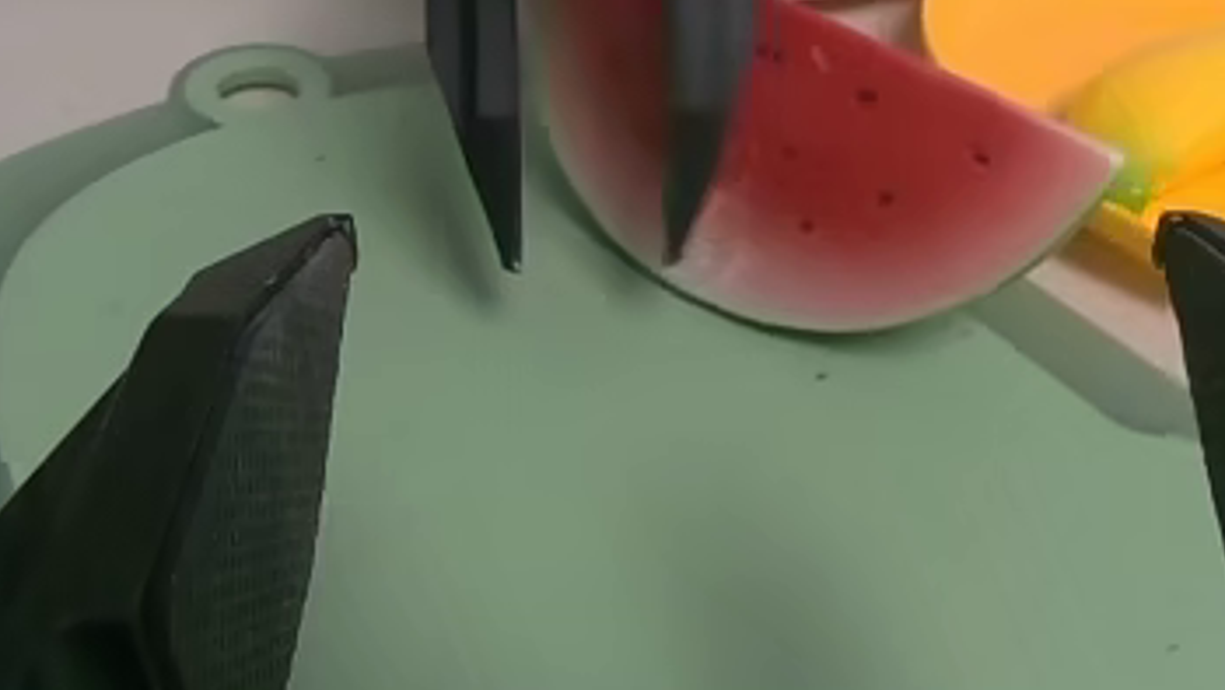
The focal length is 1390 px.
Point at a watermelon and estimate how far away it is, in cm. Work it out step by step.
Location: (890, 190)
Endpoints: (699, 300), (832, 18)
Span in pixels = √((832 − 699)² + (300 − 18)²) = 312 px
Real span ≈ 6.2 cm
Depth = focal length × real span ÷ span in pixels = 1390 × 6.2 ÷ 312 = 27.6 cm
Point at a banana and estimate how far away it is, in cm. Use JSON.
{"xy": [1202, 103], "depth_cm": 31.5}
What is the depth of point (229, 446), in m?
0.09
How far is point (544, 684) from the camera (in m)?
0.20
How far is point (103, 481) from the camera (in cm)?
8.8
